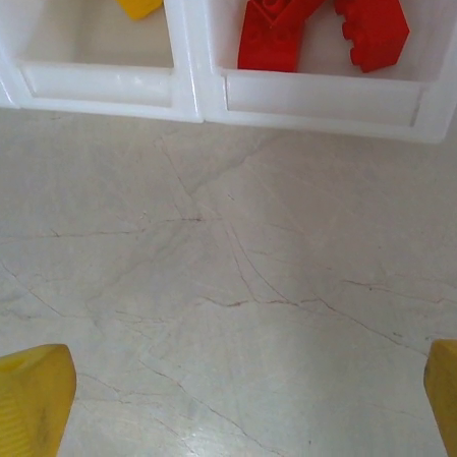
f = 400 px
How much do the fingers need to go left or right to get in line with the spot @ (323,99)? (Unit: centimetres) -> Just about 3.6 centimeters to the right.
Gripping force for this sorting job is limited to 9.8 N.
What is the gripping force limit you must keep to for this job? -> 9.8 N
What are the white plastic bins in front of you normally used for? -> Holding and sorting small items
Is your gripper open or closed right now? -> Your gripper is open, with its two fingers wide apart.
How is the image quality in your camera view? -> The image is somewhat soft and grainy, but the main objects are still clear.
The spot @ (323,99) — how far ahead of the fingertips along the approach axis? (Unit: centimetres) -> Around 12.5 centimeters forward.
